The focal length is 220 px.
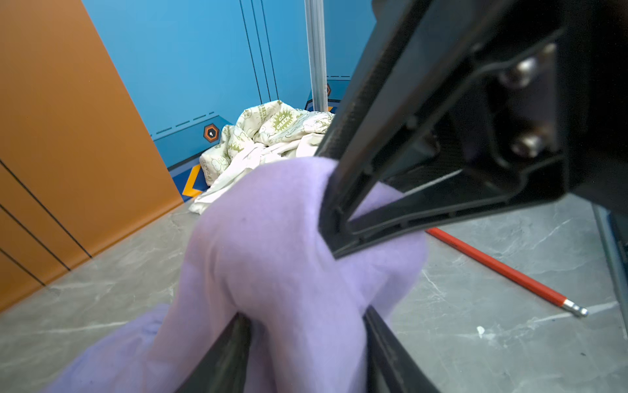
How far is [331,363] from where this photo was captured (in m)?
0.063

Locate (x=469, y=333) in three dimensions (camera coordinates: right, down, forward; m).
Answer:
(0.191, 0.155, 0.258)

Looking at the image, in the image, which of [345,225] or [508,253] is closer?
[345,225]

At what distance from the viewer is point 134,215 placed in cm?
49.7

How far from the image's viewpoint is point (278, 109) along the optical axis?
584 mm

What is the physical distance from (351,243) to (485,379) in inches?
10.89

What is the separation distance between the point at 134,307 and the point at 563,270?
0.617 metres

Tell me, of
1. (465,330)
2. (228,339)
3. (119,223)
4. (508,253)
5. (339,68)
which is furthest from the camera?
(339,68)

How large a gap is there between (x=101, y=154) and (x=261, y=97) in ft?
1.364

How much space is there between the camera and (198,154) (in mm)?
574

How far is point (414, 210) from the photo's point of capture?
75mm

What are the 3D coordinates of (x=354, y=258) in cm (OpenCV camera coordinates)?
(1.7, 2.2, 7.9)

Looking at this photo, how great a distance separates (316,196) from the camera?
6.7 centimetres

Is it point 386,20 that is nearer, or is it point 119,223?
point 386,20

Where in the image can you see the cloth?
(288, 255)

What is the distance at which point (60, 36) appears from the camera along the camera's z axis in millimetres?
349

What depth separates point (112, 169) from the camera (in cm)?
44.3
